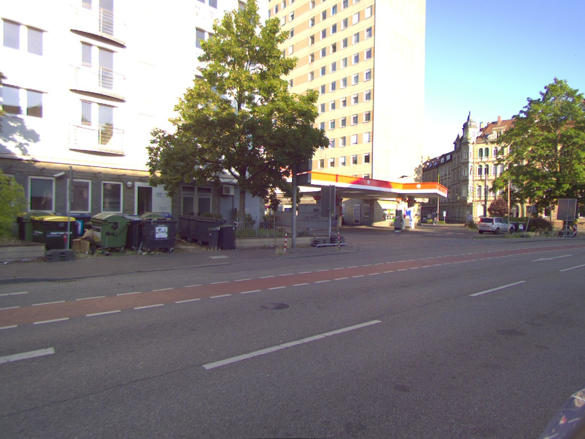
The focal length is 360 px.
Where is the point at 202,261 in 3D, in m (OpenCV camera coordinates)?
(-3.13, 1.42, 12.64)

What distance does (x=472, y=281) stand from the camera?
8800 millimetres

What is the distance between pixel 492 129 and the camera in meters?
77.6

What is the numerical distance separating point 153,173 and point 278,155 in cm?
910

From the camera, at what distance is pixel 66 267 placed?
35.2 feet

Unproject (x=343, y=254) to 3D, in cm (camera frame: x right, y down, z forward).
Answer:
(218, 144, 1562)

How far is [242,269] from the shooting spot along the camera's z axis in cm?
1106

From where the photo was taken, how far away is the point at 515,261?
513 inches

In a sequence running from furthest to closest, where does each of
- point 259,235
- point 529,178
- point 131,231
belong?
point 529,178
point 259,235
point 131,231

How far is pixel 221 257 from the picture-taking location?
45.0ft

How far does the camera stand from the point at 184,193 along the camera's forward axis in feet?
70.5

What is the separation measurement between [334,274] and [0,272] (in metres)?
8.83

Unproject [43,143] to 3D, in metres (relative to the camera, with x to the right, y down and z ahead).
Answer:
(-11.57, -3.36, 16.79)

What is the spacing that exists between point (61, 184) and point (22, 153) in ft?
6.41

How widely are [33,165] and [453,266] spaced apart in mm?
18122

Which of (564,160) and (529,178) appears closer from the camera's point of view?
(564,160)

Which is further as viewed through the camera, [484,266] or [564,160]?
[564,160]

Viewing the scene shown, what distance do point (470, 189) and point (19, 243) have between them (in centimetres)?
8084

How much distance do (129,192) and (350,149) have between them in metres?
37.1

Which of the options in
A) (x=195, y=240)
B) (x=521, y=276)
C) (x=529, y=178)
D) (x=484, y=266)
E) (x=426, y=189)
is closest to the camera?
(x=521, y=276)

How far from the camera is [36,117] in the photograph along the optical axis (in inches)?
654

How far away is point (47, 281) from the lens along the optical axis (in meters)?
8.99

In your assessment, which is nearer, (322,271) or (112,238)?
(322,271)
